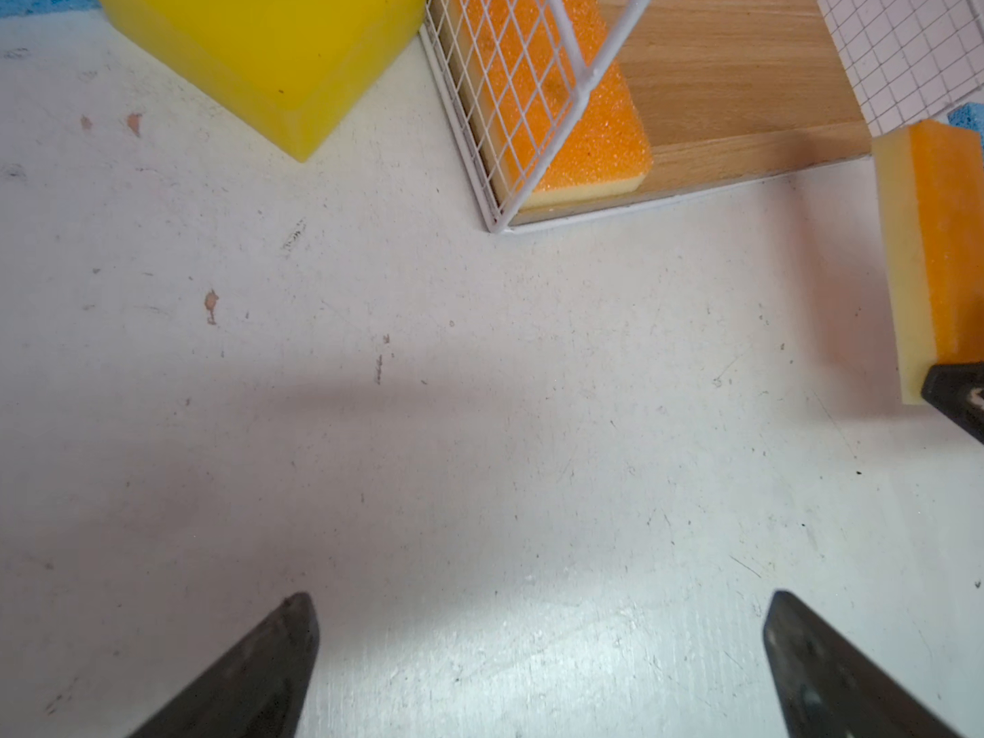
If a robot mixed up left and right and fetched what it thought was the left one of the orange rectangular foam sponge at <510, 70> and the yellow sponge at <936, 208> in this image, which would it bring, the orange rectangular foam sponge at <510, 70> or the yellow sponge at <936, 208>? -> The yellow sponge.
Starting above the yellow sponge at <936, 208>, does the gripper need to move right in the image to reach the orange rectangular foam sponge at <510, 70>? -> No.
